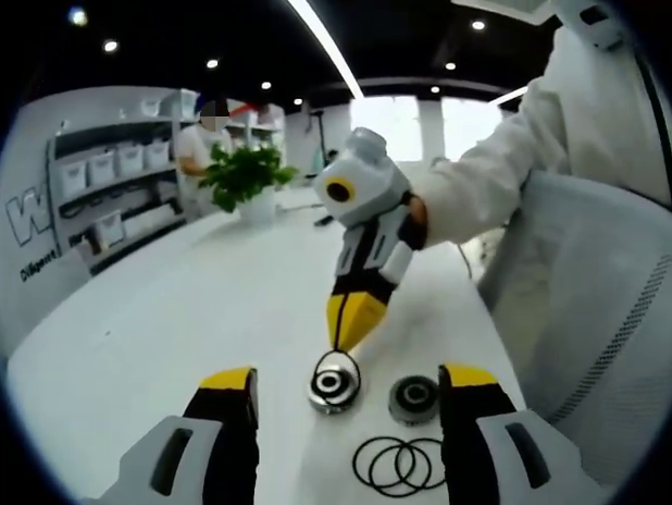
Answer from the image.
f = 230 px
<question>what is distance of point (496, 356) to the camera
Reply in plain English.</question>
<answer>Point (496, 356) sits about 17.4 cm away.</answer>
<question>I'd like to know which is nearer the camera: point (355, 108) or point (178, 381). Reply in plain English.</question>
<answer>That's point (178, 381).</answer>
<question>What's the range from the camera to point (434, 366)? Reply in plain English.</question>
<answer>18.4 cm or so.</answer>
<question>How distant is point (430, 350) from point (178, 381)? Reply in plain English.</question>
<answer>The distance is about 27.0 cm.</answer>
